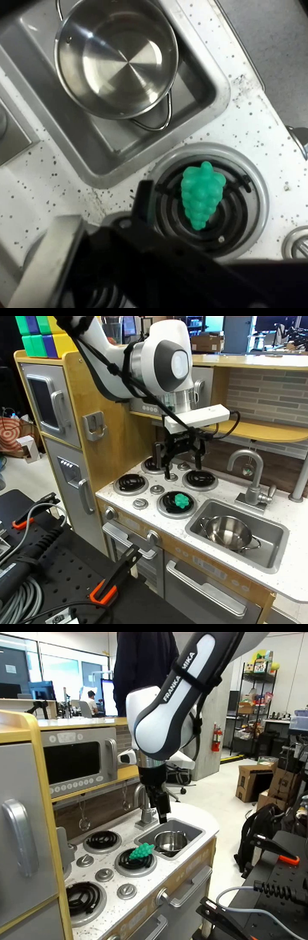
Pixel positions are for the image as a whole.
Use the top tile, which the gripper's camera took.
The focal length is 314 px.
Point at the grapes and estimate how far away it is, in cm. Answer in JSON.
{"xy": [204, 194], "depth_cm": 26.8}
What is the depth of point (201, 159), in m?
0.315
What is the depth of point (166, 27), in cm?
31.5
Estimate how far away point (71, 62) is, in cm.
33.8
